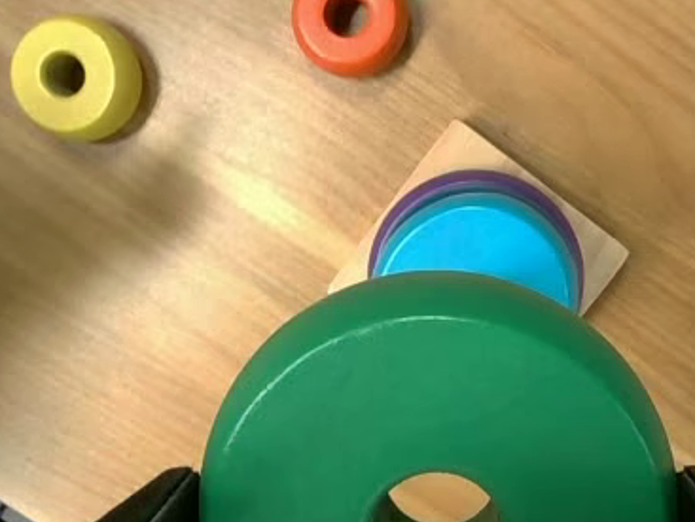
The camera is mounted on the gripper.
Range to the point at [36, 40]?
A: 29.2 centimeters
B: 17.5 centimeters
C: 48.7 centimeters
A

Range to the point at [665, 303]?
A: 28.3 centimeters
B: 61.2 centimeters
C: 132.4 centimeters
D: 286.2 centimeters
A

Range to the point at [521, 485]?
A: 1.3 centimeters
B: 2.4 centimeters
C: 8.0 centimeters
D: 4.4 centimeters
C

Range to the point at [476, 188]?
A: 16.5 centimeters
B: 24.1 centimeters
B

